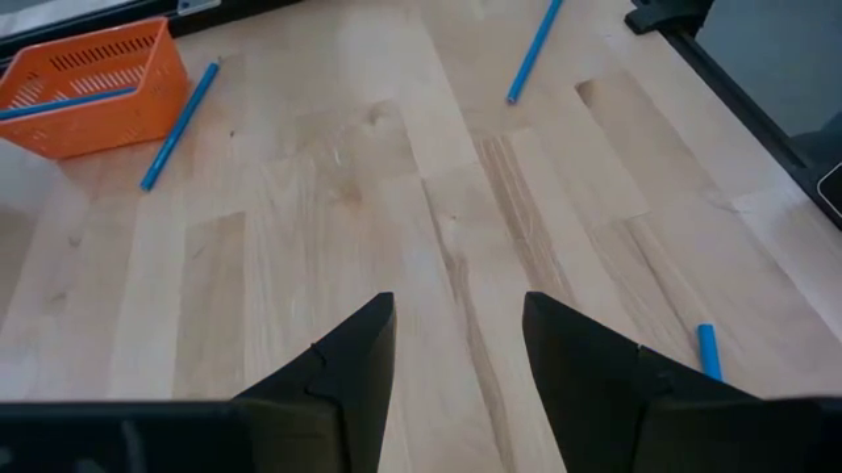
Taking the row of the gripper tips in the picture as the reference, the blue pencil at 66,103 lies above it.
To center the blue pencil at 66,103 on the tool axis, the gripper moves 32.5 centimetres to the left and 4.2 centimetres up.
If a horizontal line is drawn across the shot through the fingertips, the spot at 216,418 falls below it.
